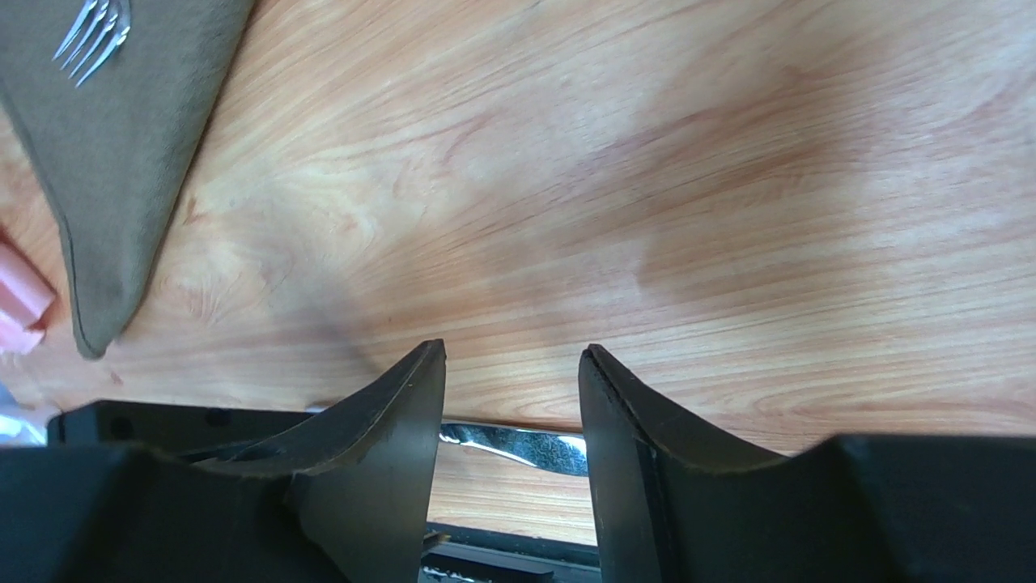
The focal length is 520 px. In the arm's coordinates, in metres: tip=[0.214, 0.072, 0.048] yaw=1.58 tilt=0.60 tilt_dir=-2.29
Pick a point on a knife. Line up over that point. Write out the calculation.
Knife: at (525, 444)
Spot straight below the gripper: (562, 291)
Error right in the picture: about -0.014 m
Error up in the picture: about -0.079 m
Picture right, in the arm's axes = (cos(yaw), sin(yaw)) = (cos(1.58), sin(1.58)) = (-0.009, 1.000)
Picture up, in the arm's axes = (-sin(yaw), cos(yaw)) = (-1.000, -0.009)
Move = error right * picture right + error up * picture up = -0.014 * (-0.009, 1.000) + (-0.079) * (-1.000, -0.009) = (0.079, -0.013) m
Target = tip + move = (0.214, 0.072) + (0.079, -0.013) = (0.293, 0.059) m
Length of the move = sqrt(0.079^2 + (-0.013)^2) = 0.080 m
Lined up before moving (within 0.02 m)? 0.080 >= 0.02, so no
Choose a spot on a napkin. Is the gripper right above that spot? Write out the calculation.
Napkin: at (121, 158)
Spot straight below the gripper: (562, 291)
Error right in the picture: about -0.247 m
Error up in the picture: about 0.021 m
Picture right, in the arm's axes = (cos(yaw), sin(yaw)) = (cos(1.58), sin(1.58)) = (-0.009, 1.000)
Picture up, in the arm's axes = (-sin(yaw), cos(yaw)) = (-1.000, -0.009)
Move = error right * picture right + error up * picture up = -0.247 * (-0.009, 1.000) + 0.021 * (-1.000, -0.009) = (-0.019, -0.247) m
Target = tip + move = (0.214, 0.072) + (-0.019, -0.247) = (0.195, -0.175) m
Length of the move = sqrt((-0.019)^2 + (-0.247)^2) = 0.248 m
Lined up (within 0.02 m)? 0.248 >= 0.02, so no
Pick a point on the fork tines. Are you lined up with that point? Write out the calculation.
Fork tines: at (91, 31)
Spot straight below the gripper: (562, 291)
Error right in the picture: about -0.224 m
Error up in the picture: about 0.080 m
Picture right, in the arm's axes = (cos(yaw), sin(yaw)) = (cos(1.58), sin(1.58)) = (-0.009, 1.000)
Picture up, in the arm's axes = (-sin(yaw), cos(yaw)) = (-1.000, -0.009)
Move = error right * picture right + error up * picture up = -0.224 * (-0.009, 1.000) + 0.080 * (-1.000, -0.009) = (-0.078, -0.225) m
Target = tip + move = (0.214, 0.072) + (-0.078, -0.225) = (0.136, -0.153) m
Length of the move = sqrt((-0.078)^2 + (-0.225)^2) = 0.238 m
Lined up (within 0.02 m)? 0.238 >= 0.02, so no
